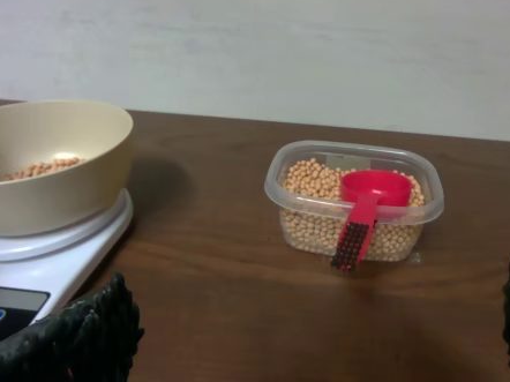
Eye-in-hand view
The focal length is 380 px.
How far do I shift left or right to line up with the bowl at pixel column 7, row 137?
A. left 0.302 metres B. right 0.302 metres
A
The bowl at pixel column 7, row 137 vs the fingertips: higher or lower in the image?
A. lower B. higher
B
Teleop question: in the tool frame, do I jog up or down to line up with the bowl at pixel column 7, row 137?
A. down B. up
A
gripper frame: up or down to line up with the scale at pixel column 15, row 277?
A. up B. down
B
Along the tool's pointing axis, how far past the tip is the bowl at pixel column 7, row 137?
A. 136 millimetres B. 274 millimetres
B
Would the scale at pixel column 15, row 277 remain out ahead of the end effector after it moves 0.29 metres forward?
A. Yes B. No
B
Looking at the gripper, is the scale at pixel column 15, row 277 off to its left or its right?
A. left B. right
A
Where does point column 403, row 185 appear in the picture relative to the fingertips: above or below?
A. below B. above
B
